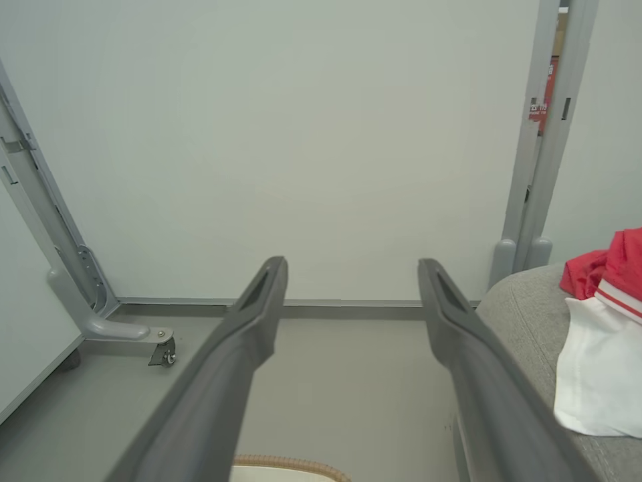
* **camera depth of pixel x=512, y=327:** 332 mm
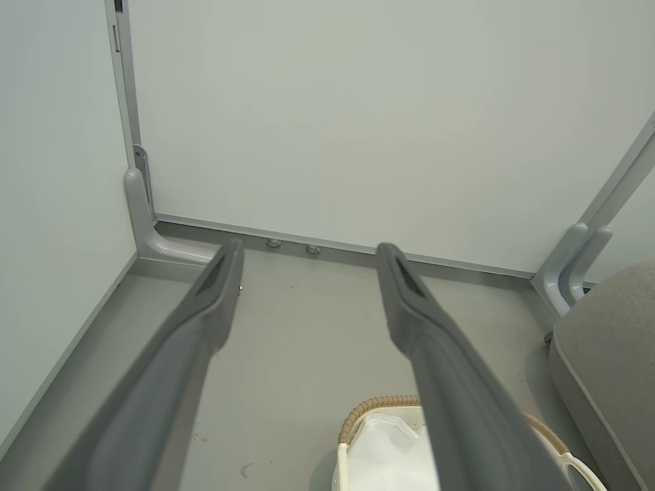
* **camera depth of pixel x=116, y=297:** 525 mm
